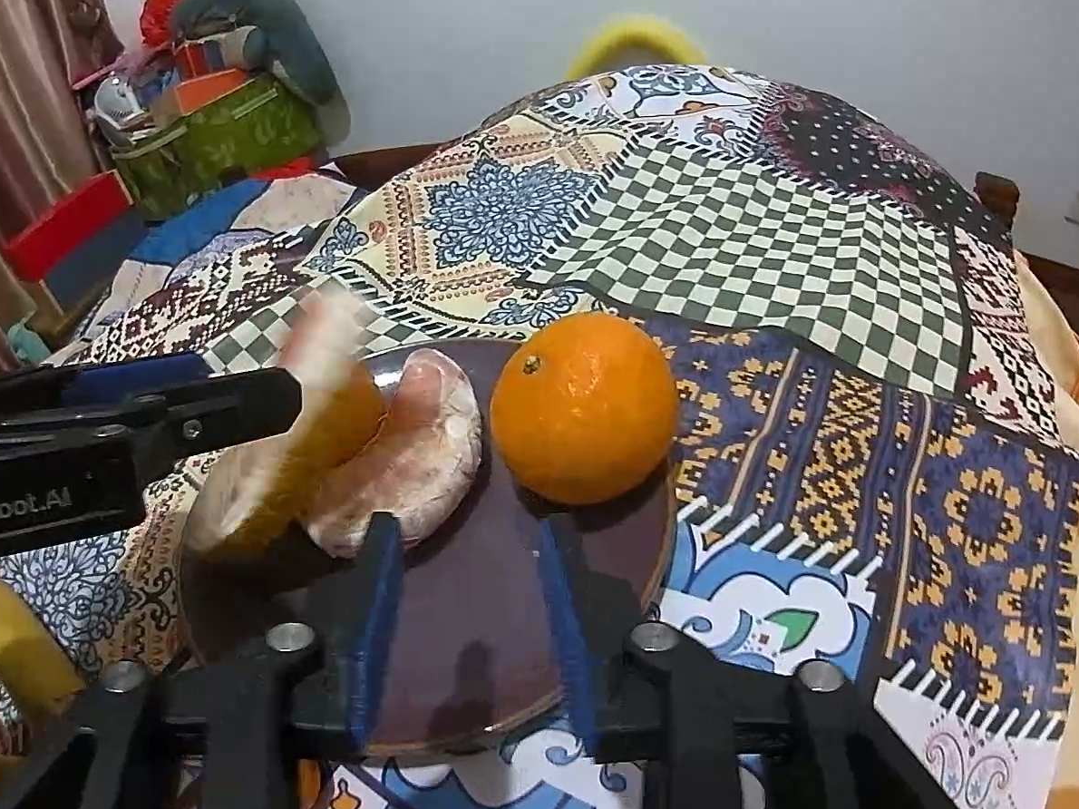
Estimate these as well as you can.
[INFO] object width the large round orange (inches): 2.5
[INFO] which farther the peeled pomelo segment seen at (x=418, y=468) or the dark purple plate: peeled pomelo segment
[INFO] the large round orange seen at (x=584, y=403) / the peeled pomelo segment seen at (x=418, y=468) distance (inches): 2.6
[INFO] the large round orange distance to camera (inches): 6.7
